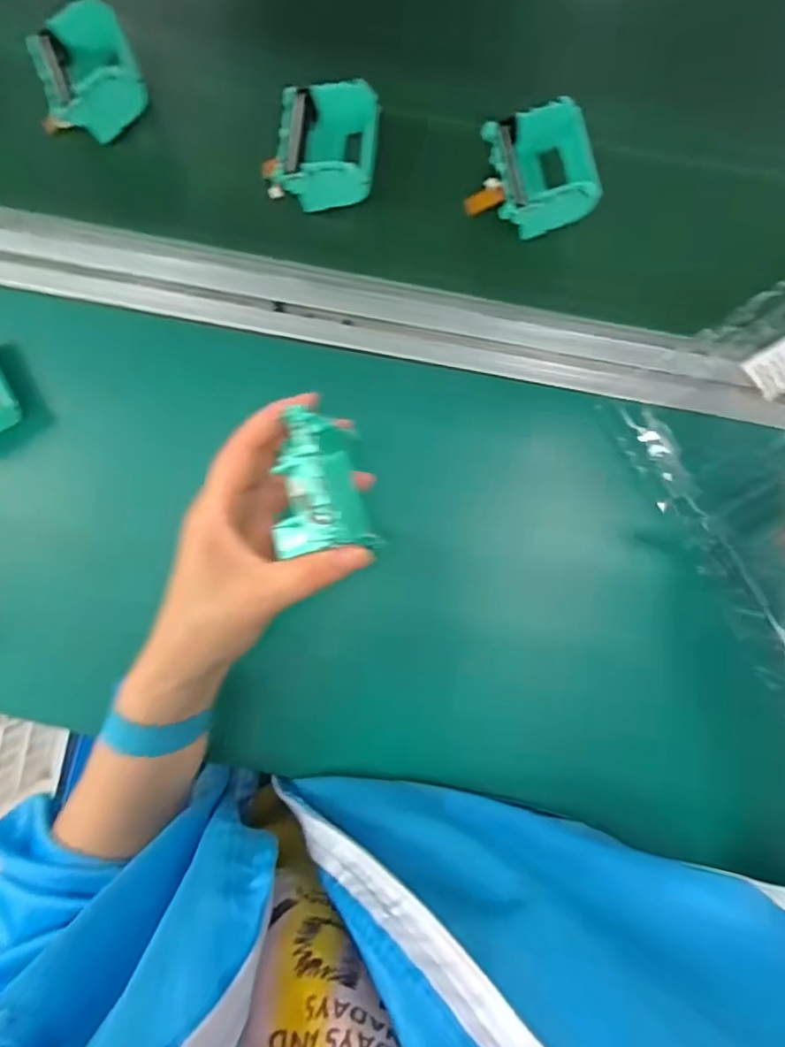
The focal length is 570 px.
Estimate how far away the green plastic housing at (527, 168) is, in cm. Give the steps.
Edge pixels: (526, 110), (559, 229)
Physical span ≈ 8.3 cm
Span in pixels = √((559 − 526)² + (229 − 110)²) = 123 px
Depth = focal length × physical span / span in pixels = 570 × 8.3 / 123 = 38.5 cm
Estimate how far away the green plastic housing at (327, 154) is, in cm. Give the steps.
Edge pixels: (320, 83), (320, 213)
Physical span ≈ 8.7 cm
Span in pixels = 213 − 83 = 130 px
Depth = focal length × physical span / span in pixels = 570 × 8.7 / 130 = 38.1 cm
